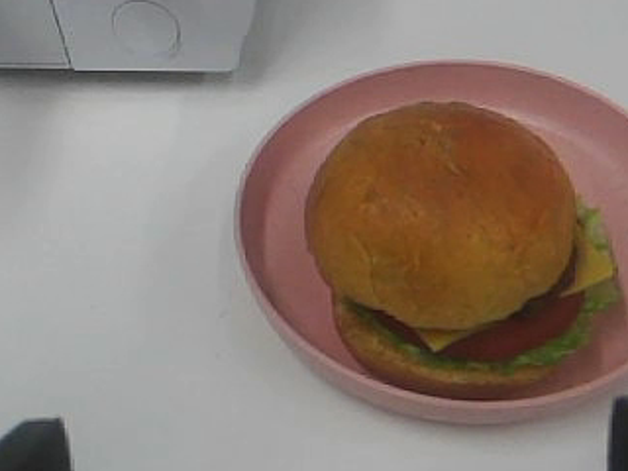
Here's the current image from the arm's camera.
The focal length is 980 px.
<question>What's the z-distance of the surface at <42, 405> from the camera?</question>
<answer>42.2cm</answer>
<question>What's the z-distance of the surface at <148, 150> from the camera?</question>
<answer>52.3cm</answer>
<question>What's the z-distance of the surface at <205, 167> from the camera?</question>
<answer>51.2cm</answer>
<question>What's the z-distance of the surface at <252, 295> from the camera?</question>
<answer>45.6cm</answer>
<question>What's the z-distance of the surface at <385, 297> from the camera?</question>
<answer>36.4cm</answer>
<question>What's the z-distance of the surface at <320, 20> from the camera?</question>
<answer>59.1cm</answer>
